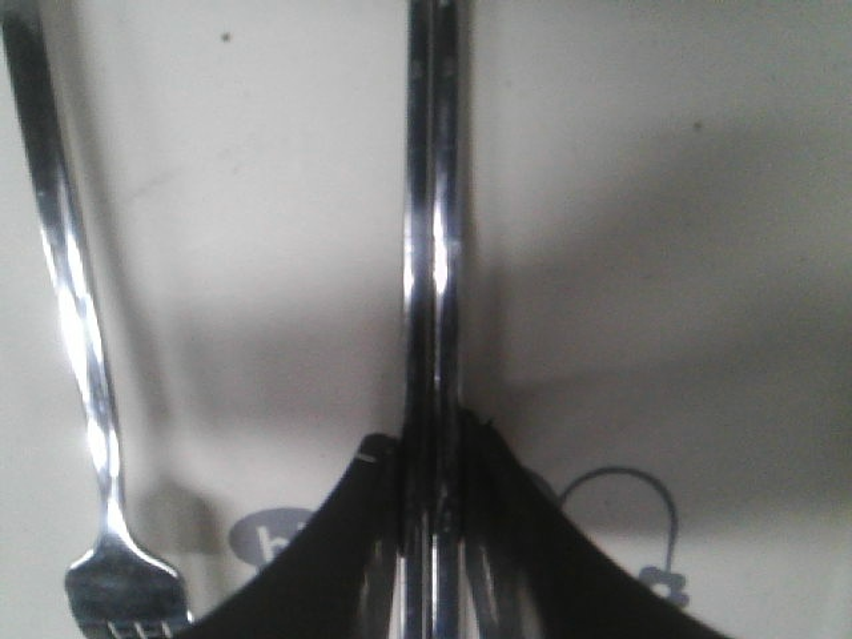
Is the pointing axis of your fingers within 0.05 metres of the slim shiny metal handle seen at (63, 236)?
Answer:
No
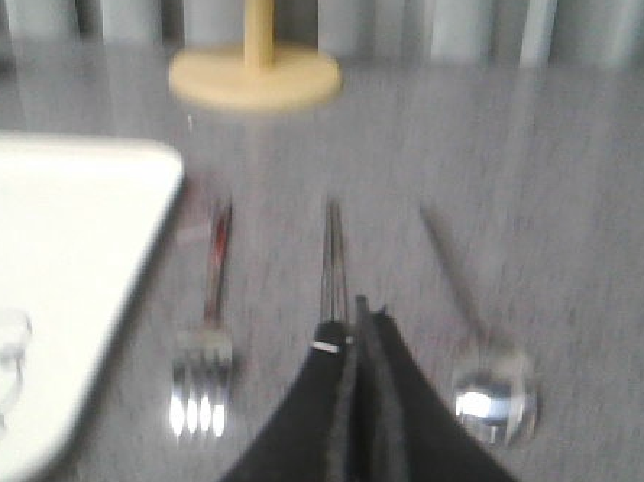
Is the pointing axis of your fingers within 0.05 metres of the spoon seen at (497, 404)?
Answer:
No
